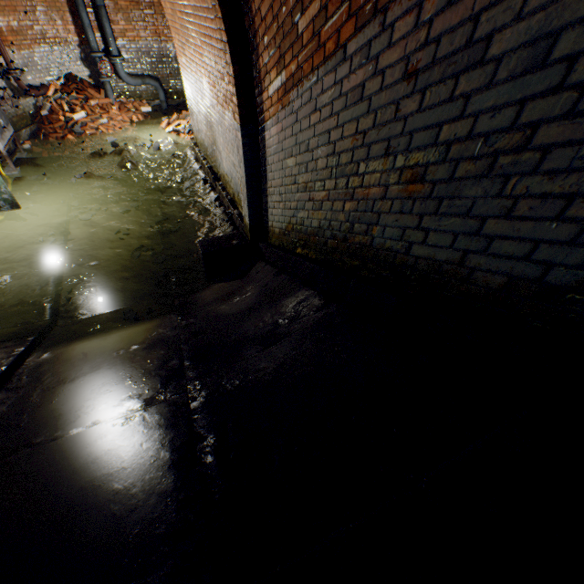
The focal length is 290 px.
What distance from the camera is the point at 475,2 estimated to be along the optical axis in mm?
1082

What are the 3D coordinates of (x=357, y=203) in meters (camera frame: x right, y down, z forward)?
(0.47, -0.64, 2.09)

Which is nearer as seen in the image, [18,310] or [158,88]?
[18,310]

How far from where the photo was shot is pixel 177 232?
5.77 meters

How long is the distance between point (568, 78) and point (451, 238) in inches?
27.0

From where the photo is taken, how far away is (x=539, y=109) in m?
1.01

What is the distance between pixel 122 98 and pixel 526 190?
13.1 meters

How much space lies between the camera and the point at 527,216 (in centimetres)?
113

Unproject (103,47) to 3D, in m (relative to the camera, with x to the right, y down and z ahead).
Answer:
(-5.94, -7.69, 9.20)

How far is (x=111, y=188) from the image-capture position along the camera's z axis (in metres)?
6.61

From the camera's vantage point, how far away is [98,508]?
1.49m

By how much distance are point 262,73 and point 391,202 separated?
209 centimetres

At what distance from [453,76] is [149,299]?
464cm

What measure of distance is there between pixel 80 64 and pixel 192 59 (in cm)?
651

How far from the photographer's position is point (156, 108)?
1009cm

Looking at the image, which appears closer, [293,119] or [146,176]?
[293,119]

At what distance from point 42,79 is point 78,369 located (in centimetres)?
1010

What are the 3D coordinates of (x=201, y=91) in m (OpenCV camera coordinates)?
(-1.72, -3.79, 5.53)

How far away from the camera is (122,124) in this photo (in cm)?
919

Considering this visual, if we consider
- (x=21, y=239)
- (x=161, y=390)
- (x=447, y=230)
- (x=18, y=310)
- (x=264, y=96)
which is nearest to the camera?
(x=447, y=230)

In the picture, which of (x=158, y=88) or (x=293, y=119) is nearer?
(x=293, y=119)

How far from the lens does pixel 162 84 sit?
10.6 metres

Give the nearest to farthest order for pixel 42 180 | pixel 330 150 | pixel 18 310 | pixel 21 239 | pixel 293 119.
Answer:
pixel 330 150 < pixel 293 119 < pixel 18 310 < pixel 21 239 < pixel 42 180
